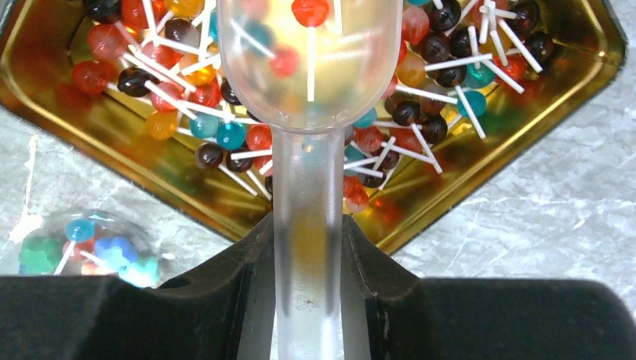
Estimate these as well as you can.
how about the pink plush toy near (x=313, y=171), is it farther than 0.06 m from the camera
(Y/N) I'd need a view that shows the pink plush toy, and this one doesn't.
Please report the distance between the lens and the surface at (x=236, y=187). About 0.190 m.
Give a pixel on the gold tin, and its distance along the optical axis in m. (x=38, y=86), 0.132 m
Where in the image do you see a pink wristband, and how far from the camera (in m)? I can't answer that: there isn't a pink wristband in the photo.
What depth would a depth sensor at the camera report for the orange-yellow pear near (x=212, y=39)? This image doesn't seem to have an orange-yellow pear in it.
